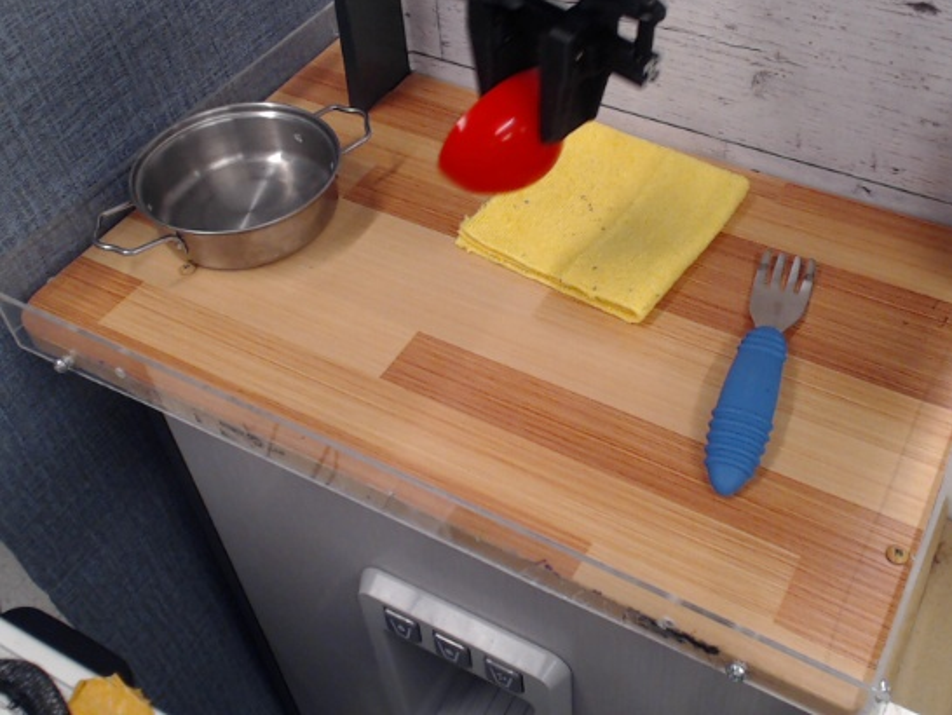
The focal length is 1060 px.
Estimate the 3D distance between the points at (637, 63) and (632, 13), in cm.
1.9
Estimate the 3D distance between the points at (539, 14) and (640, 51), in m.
0.04
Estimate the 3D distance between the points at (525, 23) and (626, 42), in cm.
4.3
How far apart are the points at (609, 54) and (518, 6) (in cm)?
4.3
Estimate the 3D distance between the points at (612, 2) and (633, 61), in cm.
2.2
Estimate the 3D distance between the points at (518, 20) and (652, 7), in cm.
6.1
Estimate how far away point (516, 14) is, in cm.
39.5
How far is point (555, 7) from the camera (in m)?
0.39
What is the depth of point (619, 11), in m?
0.36
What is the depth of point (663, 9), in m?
0.36
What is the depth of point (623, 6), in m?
0.36
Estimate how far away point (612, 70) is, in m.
0.38
